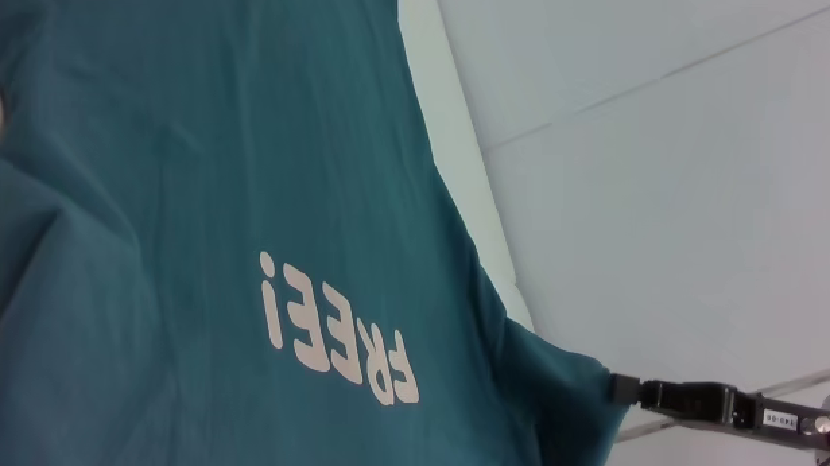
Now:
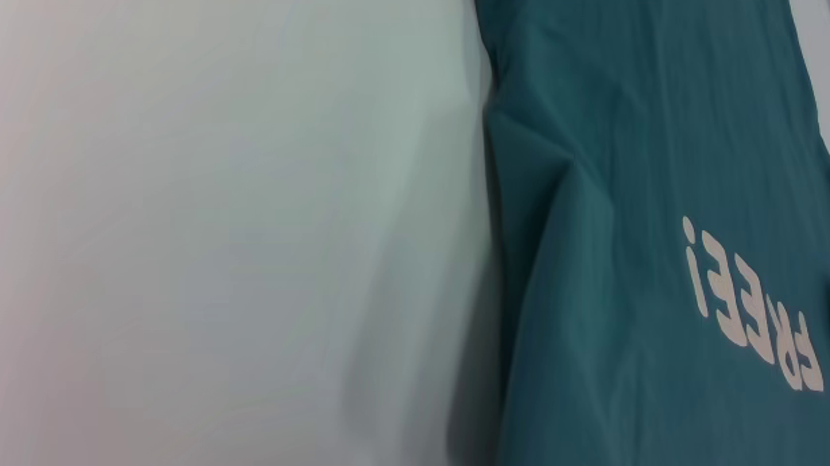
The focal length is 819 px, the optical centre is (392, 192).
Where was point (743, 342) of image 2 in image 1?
[324, 367]
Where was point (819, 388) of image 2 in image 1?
[414, 400]
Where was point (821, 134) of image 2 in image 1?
[435, 165]
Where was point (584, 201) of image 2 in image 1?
[72, 248]
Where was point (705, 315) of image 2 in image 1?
[278, 346]
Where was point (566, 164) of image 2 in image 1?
[56, 211]
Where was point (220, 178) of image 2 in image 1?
out of view
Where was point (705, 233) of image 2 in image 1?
[287, 266]
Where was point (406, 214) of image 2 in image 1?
out of view
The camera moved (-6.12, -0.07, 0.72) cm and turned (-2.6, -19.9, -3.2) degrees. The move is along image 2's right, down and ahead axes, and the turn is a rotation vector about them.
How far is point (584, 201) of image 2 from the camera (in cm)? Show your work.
Same point in image 1: (72, 248)
Lens distortion: small
Corrected for the turn = (72, 248) rotated by (2.6, 19.9, 3.2) degrees = (370, 199)
Parallax in x = 370 − 584 = -214 px
Pixels from centre = 370 − 392 = -22 px
Depth = (focal length × move right − pixels from centre × move ahead) / parallax = (819 × (-6.12) − (-22) × 0.72) / (-214) = (-5012.28 − (-15.84)) / (-214) = -4996.44 / (-214) = 23.3 cm
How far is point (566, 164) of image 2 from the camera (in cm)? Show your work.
Same point in image 1: (56, 211)
Lens distortion: small
Corrected for the turn = (56, 211) rotated by (2.6, 19.9, 3.2) degrees = (358, 164)
Parallax in x = 358 − 566 = -208 px
Pixels from centre = 358 − 392 = -34 px
Depth = (focal length × move right − pixels from centre × move ahead) / parallax = (819 × (-6.12) − (-34) × 0.72) / (-208) = (-5012.28 − (-24.48)) / (-208) = -4987.8 / (-208) = 24.0 cm
